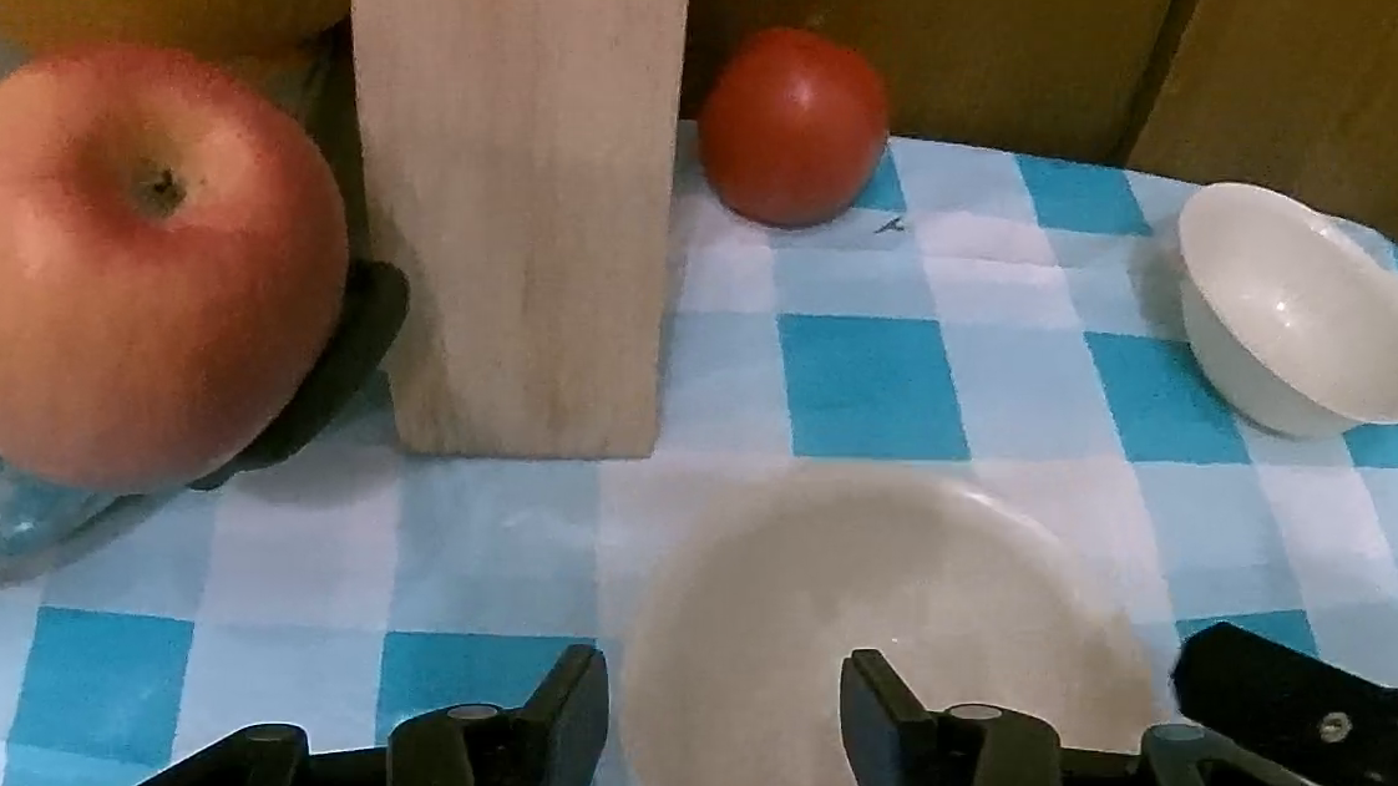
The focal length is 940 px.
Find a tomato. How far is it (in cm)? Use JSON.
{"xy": [790, 126], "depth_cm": 28.5}
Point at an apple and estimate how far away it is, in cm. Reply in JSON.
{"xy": [130, 263], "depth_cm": 11.0}
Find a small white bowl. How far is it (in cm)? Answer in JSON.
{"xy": [1305, 324], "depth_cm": 31.5}
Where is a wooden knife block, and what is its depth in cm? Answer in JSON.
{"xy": [531, 111], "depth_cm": 18.5}
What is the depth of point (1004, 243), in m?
0.33
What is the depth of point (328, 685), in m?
0.21
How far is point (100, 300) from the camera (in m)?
0.11
